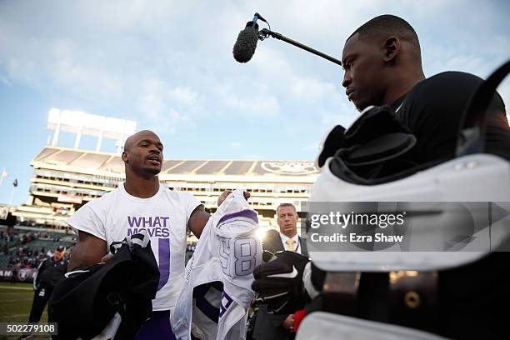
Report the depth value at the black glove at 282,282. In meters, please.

approximately 1.57 metres

